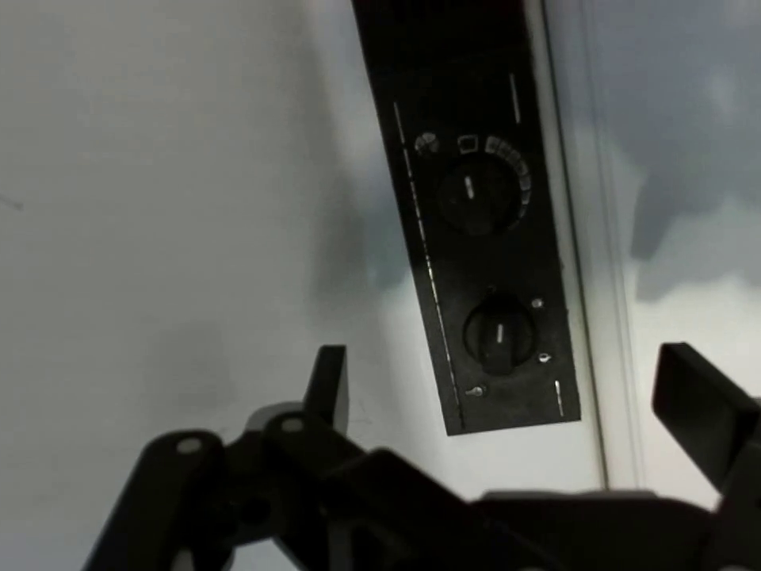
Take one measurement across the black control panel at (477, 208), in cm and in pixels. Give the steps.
Actual size ≈ 4.9 cm
Endpoints: (401, 221), (549, 196)
Size in the image = √((549 − 401)² + (221 − 196)²) = 150 px
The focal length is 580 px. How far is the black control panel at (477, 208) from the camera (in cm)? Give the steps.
Distance = focal length × actual size / size in the image = 580 × 4.9 / 150 = 18.9 cm
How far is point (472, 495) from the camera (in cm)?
22.9
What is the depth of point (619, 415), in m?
0.218
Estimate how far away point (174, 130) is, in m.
0.143
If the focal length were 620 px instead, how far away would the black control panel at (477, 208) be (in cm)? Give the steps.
Distance = focal length × actual size / size in the image = 620 × 4.9 / 150 = 20.3 cm
